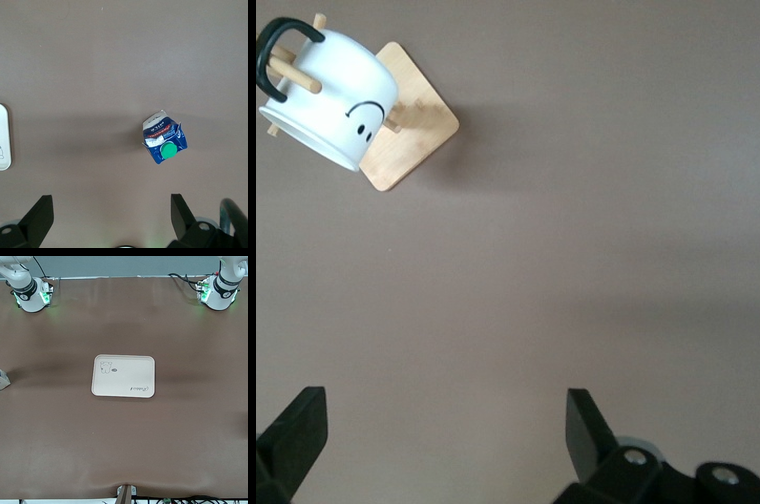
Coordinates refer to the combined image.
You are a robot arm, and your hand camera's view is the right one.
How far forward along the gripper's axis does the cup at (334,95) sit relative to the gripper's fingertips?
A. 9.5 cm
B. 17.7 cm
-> B
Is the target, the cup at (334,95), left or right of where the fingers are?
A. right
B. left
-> B
